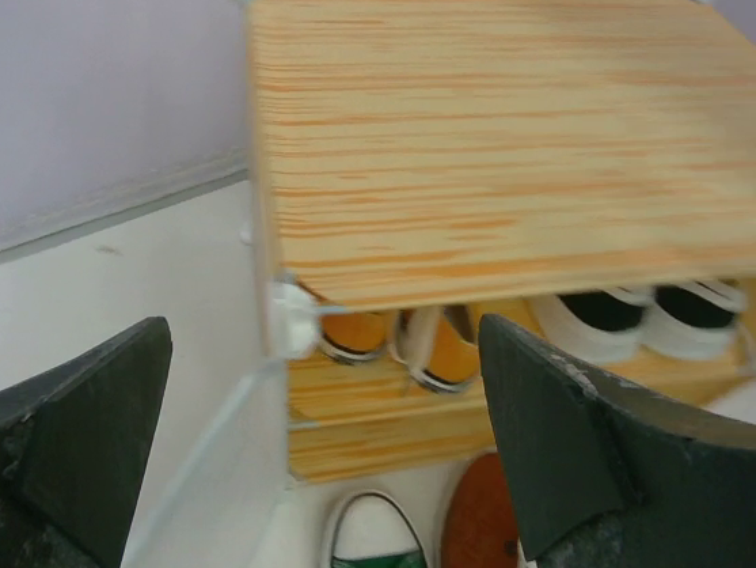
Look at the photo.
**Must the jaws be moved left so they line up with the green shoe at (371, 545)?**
No

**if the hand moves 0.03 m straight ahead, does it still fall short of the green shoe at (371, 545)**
No

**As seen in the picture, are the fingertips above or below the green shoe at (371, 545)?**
Above

